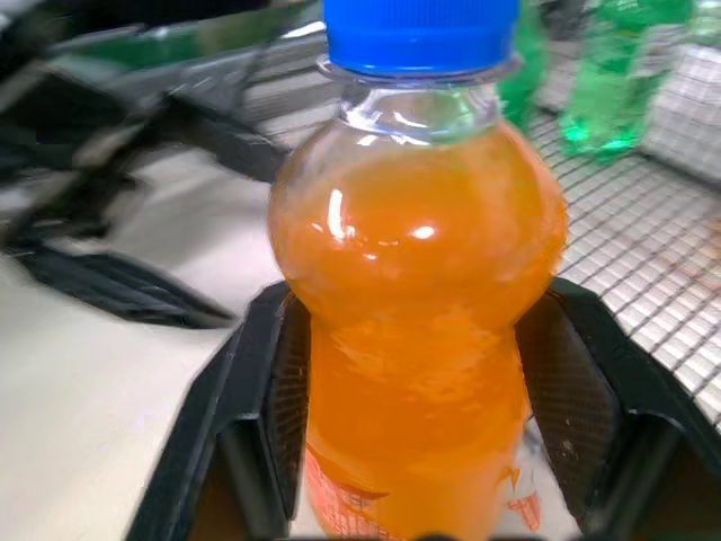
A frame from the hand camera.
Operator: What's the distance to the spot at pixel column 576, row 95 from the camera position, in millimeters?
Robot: 304 mm
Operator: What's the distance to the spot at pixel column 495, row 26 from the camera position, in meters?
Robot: 0.060 m
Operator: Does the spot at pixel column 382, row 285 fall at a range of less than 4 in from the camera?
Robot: yes
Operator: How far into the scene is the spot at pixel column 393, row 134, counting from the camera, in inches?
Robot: 2.7 in
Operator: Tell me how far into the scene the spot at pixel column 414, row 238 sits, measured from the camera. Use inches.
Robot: 2.6 in
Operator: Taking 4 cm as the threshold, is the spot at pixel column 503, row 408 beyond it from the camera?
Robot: yes
